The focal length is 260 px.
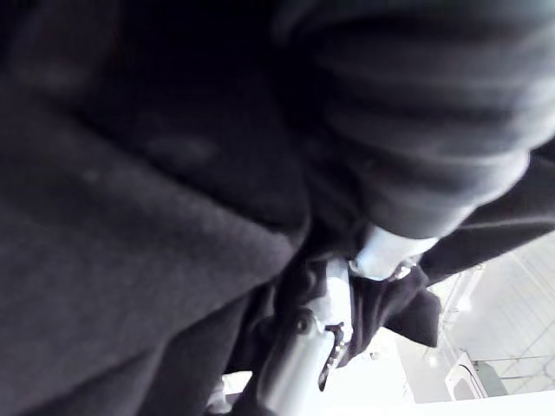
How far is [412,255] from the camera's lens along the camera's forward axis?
0.258ft

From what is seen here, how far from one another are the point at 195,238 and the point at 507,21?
2.69 inches

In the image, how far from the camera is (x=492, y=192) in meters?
0.061

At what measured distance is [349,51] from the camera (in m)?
0.048

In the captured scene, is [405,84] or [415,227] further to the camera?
[415,227]

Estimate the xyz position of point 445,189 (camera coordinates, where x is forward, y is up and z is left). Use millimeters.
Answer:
(60, 6, -37)

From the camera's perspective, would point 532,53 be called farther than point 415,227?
No

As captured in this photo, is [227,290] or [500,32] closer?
[500,32]

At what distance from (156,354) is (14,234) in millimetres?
37

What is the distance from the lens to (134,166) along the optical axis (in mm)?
50

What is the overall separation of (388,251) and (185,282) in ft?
0.187

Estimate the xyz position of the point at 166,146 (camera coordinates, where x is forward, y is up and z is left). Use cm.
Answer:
(5.3, 1.4, 2.4)

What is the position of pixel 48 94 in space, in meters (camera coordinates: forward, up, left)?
(0.046, 0.022, 0.042)

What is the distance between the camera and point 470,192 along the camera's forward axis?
0.060 m

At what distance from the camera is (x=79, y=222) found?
49 mm

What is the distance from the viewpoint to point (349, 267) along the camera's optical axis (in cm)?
8.7

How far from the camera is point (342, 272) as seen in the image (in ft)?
0.283

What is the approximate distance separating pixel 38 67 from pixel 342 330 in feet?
0.308

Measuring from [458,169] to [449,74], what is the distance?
21mm

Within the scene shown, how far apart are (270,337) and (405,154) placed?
0.215ft

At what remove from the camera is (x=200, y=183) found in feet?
0.184
